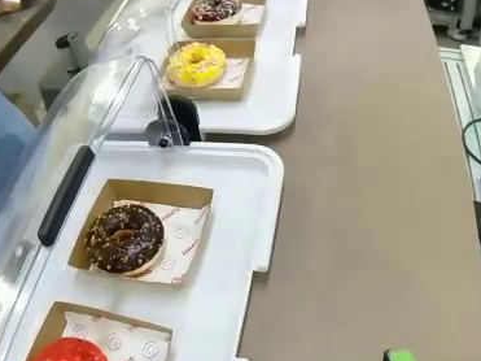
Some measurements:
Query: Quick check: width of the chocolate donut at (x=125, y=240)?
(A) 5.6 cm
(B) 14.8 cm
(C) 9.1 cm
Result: C
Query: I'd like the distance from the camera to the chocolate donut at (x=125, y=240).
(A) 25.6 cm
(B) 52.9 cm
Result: B
